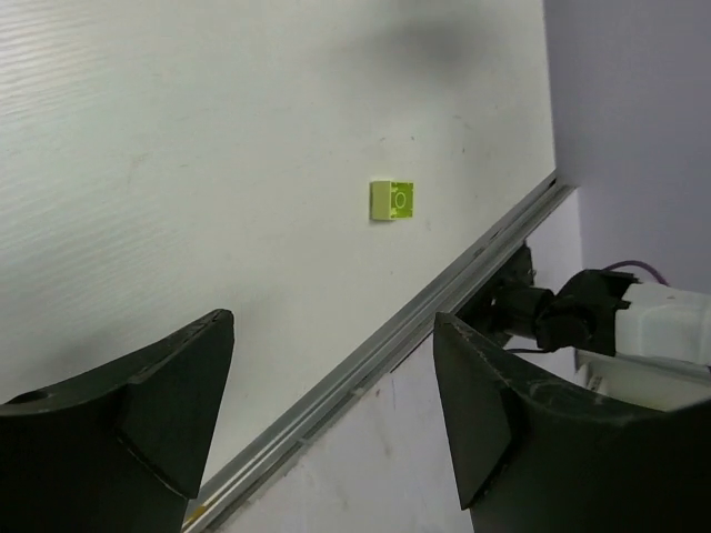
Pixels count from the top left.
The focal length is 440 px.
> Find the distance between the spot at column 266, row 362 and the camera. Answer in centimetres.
32.0 cm.
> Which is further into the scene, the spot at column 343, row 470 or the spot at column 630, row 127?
The spot at column 630, row 127.
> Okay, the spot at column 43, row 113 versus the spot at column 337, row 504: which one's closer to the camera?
The spot at column 43, row 113.
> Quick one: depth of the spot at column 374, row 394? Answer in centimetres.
40.5 cm.
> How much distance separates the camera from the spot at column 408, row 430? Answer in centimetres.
45.2 cm.
